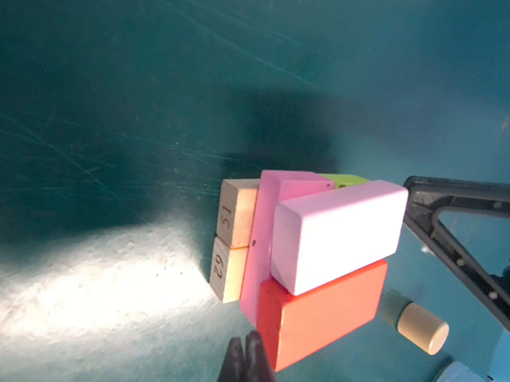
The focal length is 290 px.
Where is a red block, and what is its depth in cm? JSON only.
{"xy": [302, 322], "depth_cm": 10.8}
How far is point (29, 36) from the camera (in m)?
0.08
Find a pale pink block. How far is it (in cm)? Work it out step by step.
Location: (337, 230)
Edges: (331, 192), (347, 273)
Apparent span = sqrt((347 - 331)**2 + (273 - 192)**2) = 83 px
Real span ~ 3.1 cm
Depth = focal length * real span / apparent span = 290 * 3.1 / 83 = 10.8 cm
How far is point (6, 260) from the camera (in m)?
0.09
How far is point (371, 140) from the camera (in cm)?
17.3
